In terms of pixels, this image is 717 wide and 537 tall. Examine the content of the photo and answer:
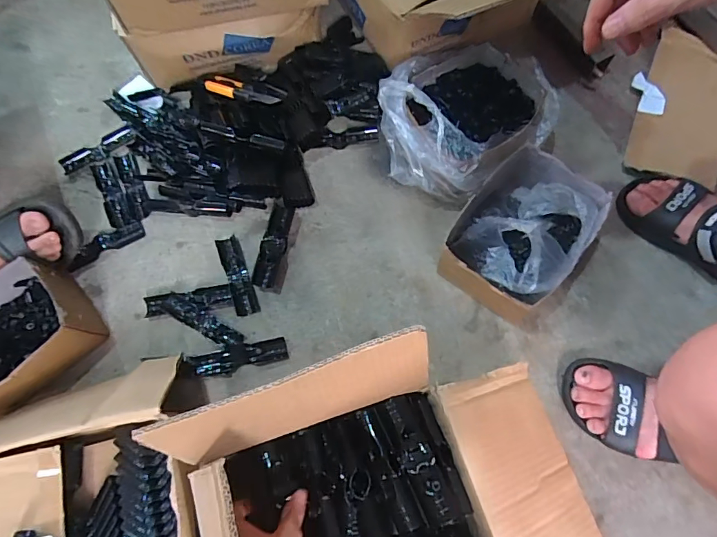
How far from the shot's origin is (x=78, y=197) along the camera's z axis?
0.747 meters

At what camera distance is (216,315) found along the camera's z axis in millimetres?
666

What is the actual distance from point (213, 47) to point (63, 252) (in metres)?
0.391

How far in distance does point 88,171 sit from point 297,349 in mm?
478

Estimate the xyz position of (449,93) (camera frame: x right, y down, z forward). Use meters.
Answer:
(0.143, -0.275, 0.701)

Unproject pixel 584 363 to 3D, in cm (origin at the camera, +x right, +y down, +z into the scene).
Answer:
(30.8, 12.9, 61.0)

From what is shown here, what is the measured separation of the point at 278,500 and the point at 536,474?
0.292m

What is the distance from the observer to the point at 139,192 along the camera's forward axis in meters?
0.737

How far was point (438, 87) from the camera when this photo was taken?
70.1cm

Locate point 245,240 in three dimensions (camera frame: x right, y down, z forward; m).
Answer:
(-0.181, -0.045, 0.717)

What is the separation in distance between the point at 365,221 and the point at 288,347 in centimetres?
22.8

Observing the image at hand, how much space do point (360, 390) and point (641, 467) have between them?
400 mm

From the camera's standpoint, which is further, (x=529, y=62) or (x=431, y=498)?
(x=529, y=62)

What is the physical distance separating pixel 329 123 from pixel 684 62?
625 mm

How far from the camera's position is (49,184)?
75.8cm

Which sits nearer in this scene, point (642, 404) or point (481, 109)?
point (642, 404)

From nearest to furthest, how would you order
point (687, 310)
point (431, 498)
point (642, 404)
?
1. point (431, 498)
2. point (642, 404)
3. point (687, 310)

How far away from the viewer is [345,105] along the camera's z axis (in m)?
0.726

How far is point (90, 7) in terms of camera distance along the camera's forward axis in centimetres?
85.7

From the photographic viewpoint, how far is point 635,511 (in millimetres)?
563

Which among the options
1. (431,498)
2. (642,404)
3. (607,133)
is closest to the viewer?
(431,498)

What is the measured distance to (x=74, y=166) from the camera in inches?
29.93

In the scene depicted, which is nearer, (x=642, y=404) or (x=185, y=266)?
(x=642, y=404)
